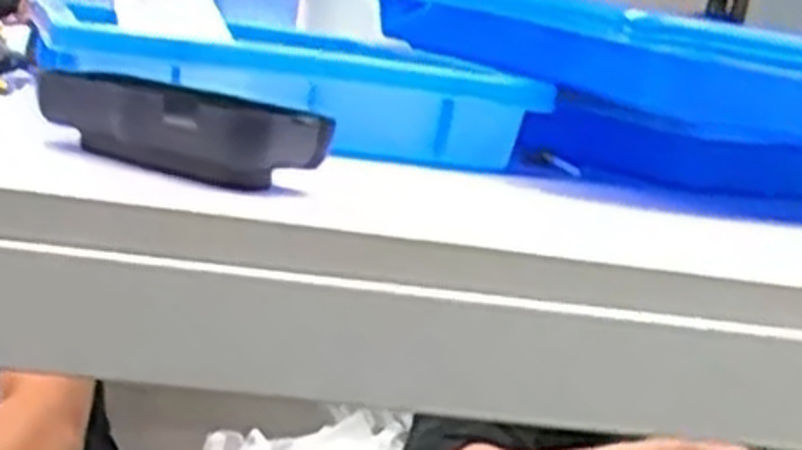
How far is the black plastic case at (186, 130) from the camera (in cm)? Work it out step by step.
Edge pixels: (37, 102), (323, 161)
Actual size ≈ 10.3 cm
Size in pixels = √((323 − 37)² + (161 − 102)²) = 292 px
Focal length ≈ 1230 px
Depth = focal length × actual size / size in pixels = 1230 × 10.3 / 292 = 43.4 cm
